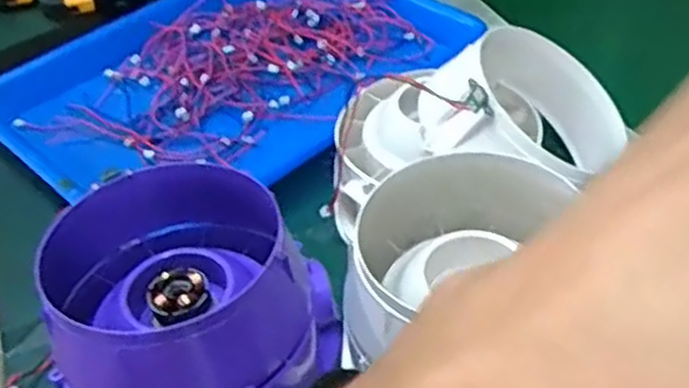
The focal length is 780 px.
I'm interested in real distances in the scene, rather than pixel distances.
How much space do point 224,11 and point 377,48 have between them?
146 millimetres

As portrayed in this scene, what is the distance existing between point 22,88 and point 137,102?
3.68 inches

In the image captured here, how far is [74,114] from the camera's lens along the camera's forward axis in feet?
2.03

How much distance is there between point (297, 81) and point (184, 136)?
0.10 m

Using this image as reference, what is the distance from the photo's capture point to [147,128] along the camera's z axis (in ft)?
1.94

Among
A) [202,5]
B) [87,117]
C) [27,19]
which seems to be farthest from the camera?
[27,19]

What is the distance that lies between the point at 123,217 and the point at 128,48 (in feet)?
0.89

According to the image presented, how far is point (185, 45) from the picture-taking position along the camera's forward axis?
0.64 m

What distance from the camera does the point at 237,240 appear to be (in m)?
0.45

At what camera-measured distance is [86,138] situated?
58.0 centimetres

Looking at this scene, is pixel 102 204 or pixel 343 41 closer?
pixel 102 204

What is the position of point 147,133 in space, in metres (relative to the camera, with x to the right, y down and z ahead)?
(-0.145, -0.045, 0.588)

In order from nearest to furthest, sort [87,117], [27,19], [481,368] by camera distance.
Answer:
[481,368]
[87,117]
[27,19]

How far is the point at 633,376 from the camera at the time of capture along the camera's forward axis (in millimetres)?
105

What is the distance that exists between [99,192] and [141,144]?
0.17 metres

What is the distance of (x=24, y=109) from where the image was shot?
636 millimetres

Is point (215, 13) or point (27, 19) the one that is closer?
point (215, 13)

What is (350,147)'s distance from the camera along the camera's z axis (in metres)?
0.48

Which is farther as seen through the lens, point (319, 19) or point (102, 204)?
point (319, 19)

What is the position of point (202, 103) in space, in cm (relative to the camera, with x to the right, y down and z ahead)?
(-10.7, -6.8, 60.1)

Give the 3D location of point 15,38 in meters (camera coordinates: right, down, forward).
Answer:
(-0.301, -0.143, 0.741)

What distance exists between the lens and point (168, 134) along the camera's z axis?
580mm

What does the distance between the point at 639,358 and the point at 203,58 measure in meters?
0.56
